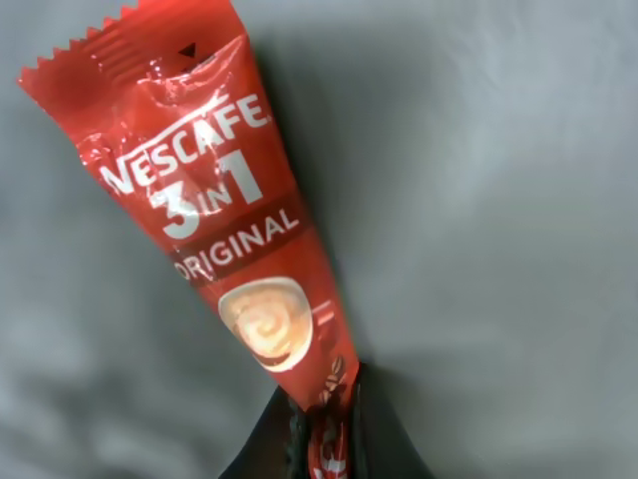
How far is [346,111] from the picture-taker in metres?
0.08

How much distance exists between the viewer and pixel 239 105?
0.06 meters

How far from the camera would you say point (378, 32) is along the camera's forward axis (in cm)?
7.5

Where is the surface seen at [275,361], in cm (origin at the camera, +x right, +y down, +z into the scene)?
(-0.7, 2.1, 7.4)

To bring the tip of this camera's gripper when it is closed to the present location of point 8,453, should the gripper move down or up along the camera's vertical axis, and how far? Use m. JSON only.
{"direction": "down", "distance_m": 0.021}

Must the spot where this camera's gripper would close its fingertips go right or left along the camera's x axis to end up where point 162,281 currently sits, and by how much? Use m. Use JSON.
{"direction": "left", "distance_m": 0.036}

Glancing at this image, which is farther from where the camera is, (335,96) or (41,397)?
(41,397)

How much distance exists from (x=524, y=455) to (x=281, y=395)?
6.2 centimetres

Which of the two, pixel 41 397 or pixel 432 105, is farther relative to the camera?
pixel 41 397

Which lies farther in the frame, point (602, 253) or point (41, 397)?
point (41, 397)

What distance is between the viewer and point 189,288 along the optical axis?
0.09 meters

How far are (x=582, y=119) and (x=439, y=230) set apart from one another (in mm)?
32

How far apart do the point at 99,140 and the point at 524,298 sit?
81 millimetres

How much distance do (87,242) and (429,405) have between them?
0.08m

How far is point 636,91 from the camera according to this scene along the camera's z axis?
73mm

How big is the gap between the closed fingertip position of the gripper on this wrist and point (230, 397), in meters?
0.02

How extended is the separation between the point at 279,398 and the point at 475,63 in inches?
2.72

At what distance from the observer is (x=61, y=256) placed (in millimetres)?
94

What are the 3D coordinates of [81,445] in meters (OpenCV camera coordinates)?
(-0.060, 0.052, 0.110)

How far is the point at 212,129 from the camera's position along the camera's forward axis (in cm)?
6.2

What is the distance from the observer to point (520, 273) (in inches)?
3.34

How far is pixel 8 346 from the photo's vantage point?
0.10 meters

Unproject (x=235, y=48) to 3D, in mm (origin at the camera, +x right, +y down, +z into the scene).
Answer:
(-12, -27, 61)

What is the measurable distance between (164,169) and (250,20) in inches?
1.30

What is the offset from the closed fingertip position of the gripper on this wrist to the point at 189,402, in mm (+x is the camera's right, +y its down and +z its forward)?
(-33, 5, 7)
